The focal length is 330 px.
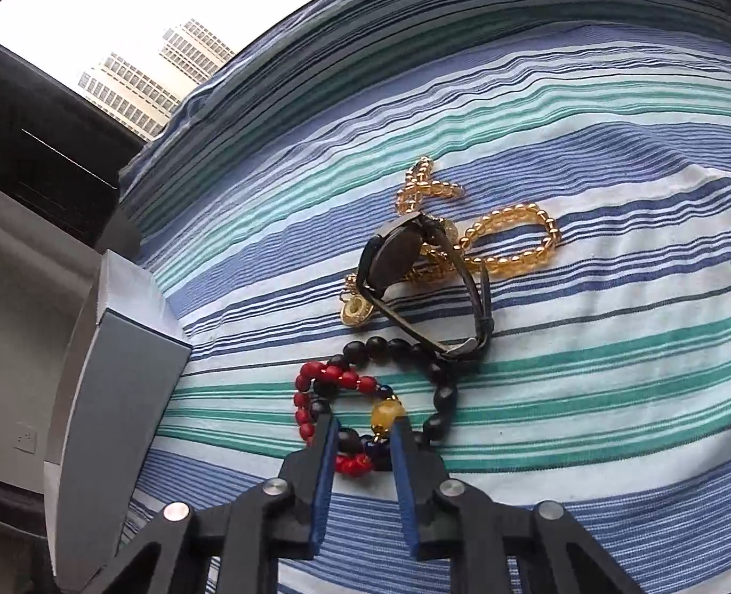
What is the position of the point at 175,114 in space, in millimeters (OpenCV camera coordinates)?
(-315, -321, 423)

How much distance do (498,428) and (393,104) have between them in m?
0.30

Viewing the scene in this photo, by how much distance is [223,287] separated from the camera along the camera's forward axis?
29.8 centimetres

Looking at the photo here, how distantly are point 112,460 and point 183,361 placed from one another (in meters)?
0.14

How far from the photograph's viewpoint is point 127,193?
528mm

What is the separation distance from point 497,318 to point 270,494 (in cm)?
12.2

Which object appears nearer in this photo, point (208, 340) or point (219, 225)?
point (208, 340)

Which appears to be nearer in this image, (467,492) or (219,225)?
(467,492)

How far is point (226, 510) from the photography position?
65 millimetres

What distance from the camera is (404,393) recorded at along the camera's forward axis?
0.501ft

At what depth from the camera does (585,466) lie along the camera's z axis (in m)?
0.09

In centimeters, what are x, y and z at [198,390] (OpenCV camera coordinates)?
(-14.7, 7.8, 25.1)

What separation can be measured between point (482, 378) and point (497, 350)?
0.01 metres

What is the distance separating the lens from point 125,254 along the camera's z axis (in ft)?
2.35

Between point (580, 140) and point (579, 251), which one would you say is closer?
point (579, 251)

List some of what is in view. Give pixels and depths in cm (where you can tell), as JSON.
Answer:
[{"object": "black bead strand", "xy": [446, 397]}, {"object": "red bead bracelet", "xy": [348, 380]}, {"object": "sunglasses", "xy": [420, 283], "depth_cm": 17.7}]

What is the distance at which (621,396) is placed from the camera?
9.8cm

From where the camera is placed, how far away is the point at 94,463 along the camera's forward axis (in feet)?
0.72
